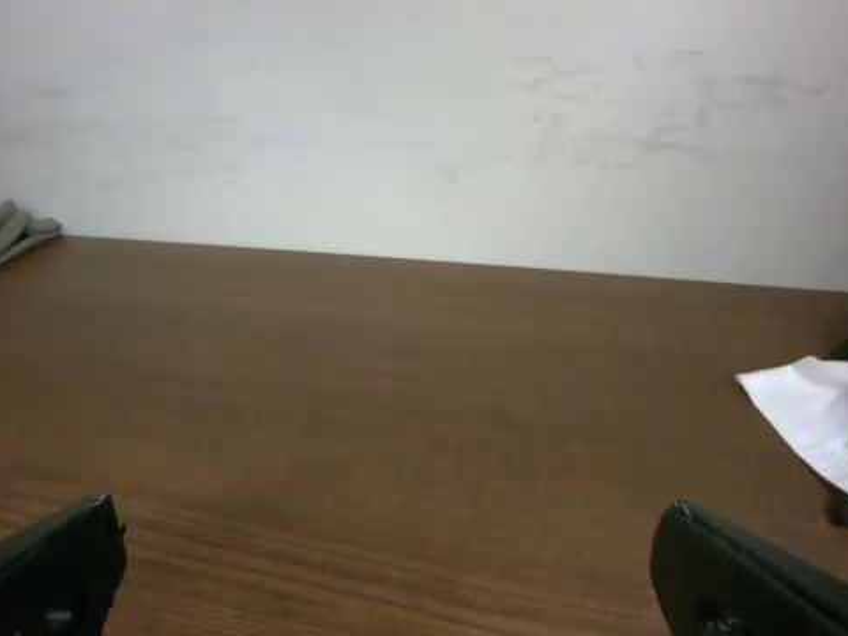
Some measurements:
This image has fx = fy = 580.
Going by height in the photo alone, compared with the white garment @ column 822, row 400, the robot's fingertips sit lower.
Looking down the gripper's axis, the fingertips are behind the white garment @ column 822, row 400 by 26.2 centimetres.
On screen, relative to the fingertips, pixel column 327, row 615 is lower.
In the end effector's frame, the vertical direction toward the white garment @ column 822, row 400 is down.
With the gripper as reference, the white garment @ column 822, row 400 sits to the right.
